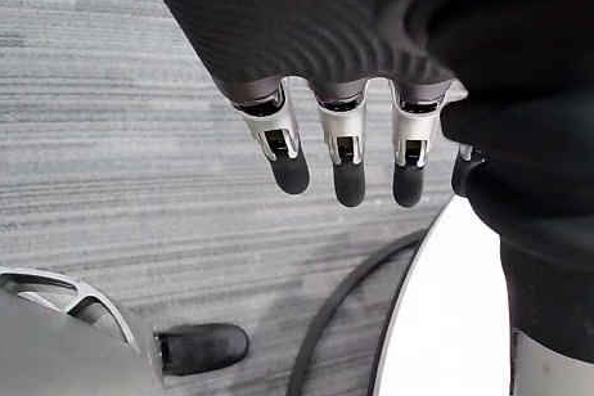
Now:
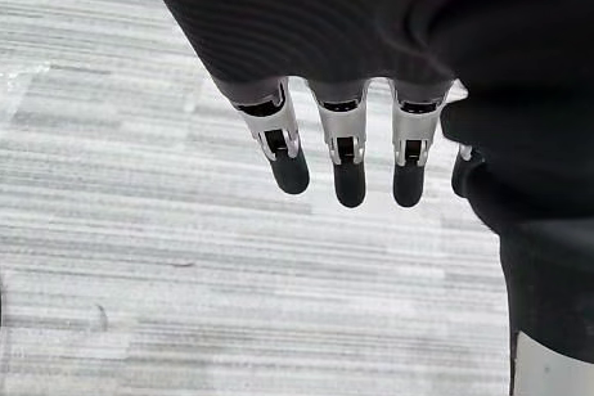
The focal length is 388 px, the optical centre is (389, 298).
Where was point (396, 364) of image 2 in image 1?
[165, 204]
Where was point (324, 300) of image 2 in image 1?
[61, 146]
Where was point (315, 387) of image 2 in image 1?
[73, 238]
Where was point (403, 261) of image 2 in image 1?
[153, 95]
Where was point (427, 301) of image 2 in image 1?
[190, 137]
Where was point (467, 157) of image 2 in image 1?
on the gripper
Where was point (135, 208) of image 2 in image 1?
out of view
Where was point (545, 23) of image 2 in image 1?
on the gripper
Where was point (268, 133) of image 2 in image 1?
on the gripper
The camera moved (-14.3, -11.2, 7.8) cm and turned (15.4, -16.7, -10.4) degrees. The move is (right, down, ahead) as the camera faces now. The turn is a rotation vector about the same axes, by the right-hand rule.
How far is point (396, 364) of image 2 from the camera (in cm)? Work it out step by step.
In image 1: (165, 204)
Lens distortion: small
Without the rotation = (165, 204) rotated by (-15.4, 16.7, 10.4) degrees = (311, 290)
Shift in x = 311 - 396 = -85 px
Pixels from centre = 311 - 389 = -78 px
Depth = (focal length * move right - pixels from centre * move ahead) / shift = (388 * (-14.3) - (-78) * 7.8) / (-85) = (-5548.4 - (-608.4)) / (-85) = -4940 / (-85) = 58.1 cm
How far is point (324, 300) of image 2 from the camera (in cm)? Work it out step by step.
In image 1: (61, 146)
Lens distortion: small
Without the rotation = (61, 146) rotated by (-15.4, 16.7, 10.4) degrees = (251, 237)
Shift in x = 251 - 324 = -73 px
Pixels from centre = 251 - 389 = -138 px
Depth = (focal length * move right - pixels from centre * move ahead) / shift = (388 * (-14.3) - (-138) * 7.8) / (-73) = (-5548.4 - (-1076.4)) / (-73) = -4472 / (-73) = 61.3 cm
